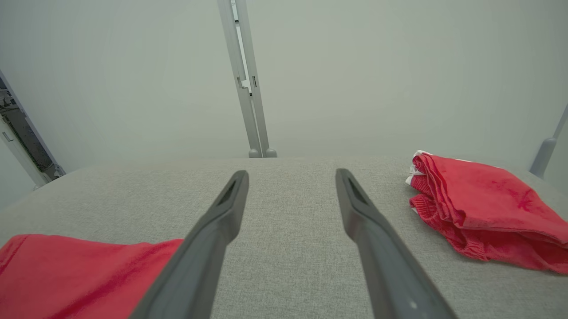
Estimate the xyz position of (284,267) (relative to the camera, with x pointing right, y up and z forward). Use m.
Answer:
(0.001, -0.119, 0.236)

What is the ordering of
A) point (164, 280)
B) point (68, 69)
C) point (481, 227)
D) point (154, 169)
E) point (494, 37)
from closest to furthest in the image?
point (164, 280)
point (481, 227)
point (154, 169)
point (494, 37)
point (68, 69)

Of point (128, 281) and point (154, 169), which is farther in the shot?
point (154, 169)

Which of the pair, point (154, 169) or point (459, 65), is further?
point (459, 65)

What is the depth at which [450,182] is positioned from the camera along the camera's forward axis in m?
0.260

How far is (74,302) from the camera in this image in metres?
0.197

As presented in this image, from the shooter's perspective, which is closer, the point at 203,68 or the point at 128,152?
the point at 203,68

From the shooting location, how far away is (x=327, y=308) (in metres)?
0.197

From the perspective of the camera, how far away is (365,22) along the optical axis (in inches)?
23.66

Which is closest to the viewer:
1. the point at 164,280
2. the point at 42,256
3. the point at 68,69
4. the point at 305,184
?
the point at 164,280

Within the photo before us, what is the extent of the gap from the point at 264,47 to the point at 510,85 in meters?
0.738

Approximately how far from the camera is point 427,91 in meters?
0.655

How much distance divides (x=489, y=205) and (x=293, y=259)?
0.722ft

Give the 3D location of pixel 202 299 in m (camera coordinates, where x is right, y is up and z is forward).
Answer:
(-0.023, -0.040, 0.060)

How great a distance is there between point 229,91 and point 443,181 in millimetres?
683

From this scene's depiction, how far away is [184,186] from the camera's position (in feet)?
1.342

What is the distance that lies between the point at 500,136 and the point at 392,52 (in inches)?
17.84

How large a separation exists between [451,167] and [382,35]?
0.488 m

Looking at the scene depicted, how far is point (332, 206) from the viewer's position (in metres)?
0.311

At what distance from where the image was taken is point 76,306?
198 mm

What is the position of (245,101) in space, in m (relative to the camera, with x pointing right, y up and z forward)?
(-0.132, 0.199, 0.770)

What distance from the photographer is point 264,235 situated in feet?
0.906

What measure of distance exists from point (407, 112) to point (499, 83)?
10.17 inches
